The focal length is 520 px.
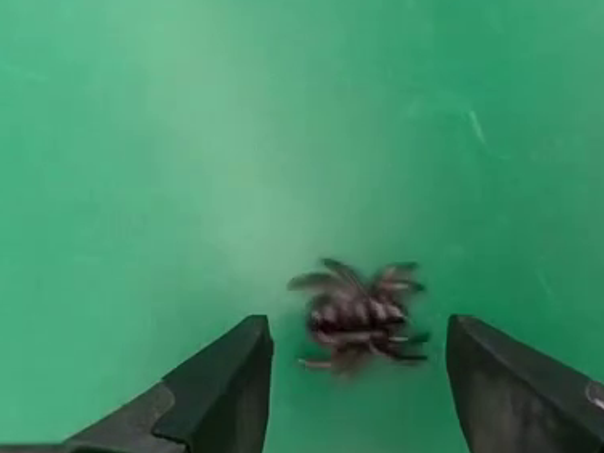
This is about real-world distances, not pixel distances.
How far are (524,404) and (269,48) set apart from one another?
3.82 inches

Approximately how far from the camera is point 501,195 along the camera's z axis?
0.373ft

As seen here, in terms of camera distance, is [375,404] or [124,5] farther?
[124,5]

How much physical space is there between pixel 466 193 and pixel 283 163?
0.043 m

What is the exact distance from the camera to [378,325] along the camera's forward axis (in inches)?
4.49

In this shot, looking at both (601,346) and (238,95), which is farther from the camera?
(238,95)

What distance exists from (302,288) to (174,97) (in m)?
0.058

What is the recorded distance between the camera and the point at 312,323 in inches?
4.61

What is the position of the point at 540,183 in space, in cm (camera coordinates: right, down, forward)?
(5.2, -0.9, 11.2)

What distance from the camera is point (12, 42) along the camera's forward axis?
0.143 meters

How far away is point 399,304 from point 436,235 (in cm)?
1.7

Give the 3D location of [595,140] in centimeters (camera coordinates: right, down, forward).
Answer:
(6.3, -1.8, 11.1)

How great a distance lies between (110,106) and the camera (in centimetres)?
13.5

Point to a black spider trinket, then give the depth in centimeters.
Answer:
(357, 314), 11.5 centimeters

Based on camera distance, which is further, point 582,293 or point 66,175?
point 66,175

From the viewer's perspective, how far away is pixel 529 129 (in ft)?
0.375

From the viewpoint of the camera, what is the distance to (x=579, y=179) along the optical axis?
0.111m

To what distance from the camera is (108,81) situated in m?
0.136
